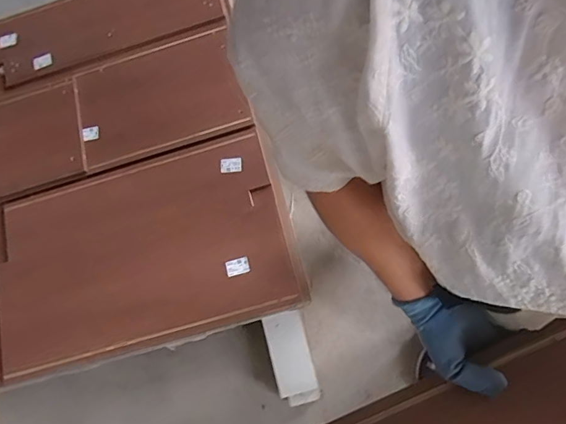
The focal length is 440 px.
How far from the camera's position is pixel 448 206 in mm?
266

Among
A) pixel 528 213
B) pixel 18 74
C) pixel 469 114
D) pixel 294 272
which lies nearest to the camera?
pixel 469 114

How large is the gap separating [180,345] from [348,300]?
53.6 centimetres

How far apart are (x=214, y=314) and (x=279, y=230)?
287 mm

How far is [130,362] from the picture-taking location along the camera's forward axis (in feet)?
4.56

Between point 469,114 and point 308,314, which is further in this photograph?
point 308,314

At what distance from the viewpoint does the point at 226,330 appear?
133.7 cm

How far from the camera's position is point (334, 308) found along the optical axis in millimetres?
1384

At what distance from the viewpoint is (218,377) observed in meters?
1.34

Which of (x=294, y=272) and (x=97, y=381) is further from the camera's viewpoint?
(x=97, y=381)

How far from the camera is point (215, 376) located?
1339mm

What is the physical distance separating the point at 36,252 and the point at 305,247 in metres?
0.83

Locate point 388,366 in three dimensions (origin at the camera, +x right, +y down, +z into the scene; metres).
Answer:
(0.306, 0.447, 1.294)

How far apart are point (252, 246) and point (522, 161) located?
1052mm

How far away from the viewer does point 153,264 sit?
1.25 metres

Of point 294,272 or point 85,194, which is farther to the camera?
point 85,194

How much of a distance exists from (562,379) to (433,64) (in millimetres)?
393

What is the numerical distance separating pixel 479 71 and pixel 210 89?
1.37 metres

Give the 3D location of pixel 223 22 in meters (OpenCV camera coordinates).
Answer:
(-0.199, -0.634, 1.432)

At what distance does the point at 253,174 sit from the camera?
128.6 cm

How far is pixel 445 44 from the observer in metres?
0.17

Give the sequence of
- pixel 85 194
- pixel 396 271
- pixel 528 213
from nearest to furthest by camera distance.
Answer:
pixel 528 213 → pixel 396 271 → pixel 85 194

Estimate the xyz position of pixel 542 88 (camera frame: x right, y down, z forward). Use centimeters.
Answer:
(11.1, -5.3, 18.4)
